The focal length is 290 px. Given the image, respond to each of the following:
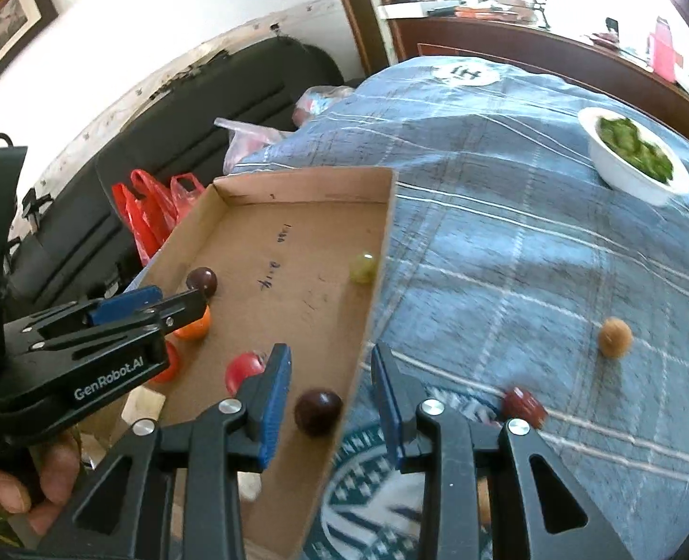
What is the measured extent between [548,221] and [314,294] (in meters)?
0.198

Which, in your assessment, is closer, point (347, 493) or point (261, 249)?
point (347, 493)

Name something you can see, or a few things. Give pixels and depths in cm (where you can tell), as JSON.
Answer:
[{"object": "white bowl", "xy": [636, 166]}, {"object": "tan round fruit", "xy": [614, 337]}, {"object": "blue plaid cloth", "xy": [522, 259], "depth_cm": 18.4}]

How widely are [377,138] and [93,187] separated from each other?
3.430 ft

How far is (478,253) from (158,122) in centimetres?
108.9

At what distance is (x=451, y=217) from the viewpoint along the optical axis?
0.224 metres

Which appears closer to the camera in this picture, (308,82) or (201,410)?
(201,410)

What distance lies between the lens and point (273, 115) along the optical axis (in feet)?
3.114

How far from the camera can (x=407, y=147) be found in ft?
0.923

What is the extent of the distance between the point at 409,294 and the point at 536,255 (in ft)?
0.334

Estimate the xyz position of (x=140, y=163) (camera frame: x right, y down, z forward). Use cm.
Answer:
(-70.6, -41.0, 78.4)

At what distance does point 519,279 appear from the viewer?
17.7cm

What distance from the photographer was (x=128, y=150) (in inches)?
29.52

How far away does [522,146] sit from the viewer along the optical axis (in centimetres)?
24.6

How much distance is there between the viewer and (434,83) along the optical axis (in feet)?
1.245

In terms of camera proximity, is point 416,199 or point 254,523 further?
point 416,199

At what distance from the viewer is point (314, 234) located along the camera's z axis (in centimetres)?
24.5

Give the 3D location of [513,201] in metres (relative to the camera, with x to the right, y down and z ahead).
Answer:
(0.146, -0.067, 0.216)
